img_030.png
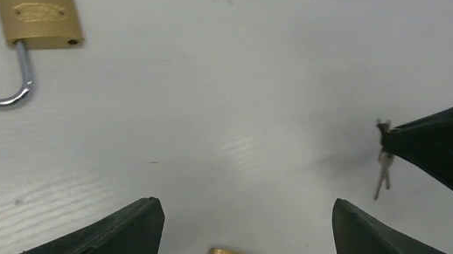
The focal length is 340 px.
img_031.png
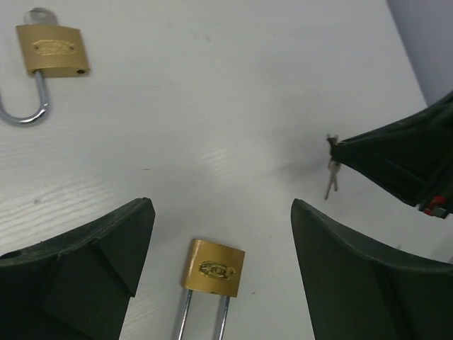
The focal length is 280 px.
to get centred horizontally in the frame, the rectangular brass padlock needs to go right.
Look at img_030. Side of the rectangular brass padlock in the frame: left.
